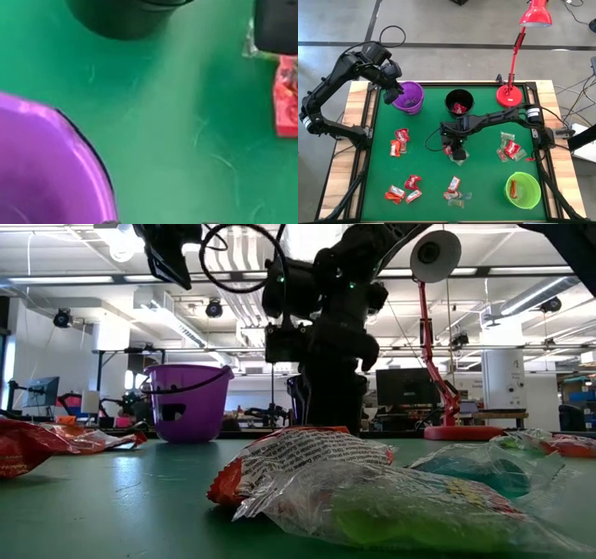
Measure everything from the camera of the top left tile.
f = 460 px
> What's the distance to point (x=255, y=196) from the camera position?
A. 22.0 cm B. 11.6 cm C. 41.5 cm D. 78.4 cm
C
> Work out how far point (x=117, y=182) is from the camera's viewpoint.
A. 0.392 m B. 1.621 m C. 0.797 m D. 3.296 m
A
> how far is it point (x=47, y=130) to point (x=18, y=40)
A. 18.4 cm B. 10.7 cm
A
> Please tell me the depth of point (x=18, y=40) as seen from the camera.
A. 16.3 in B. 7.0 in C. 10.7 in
A
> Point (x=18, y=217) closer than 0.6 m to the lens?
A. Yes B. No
A
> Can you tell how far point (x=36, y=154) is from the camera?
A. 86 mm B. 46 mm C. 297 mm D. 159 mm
C
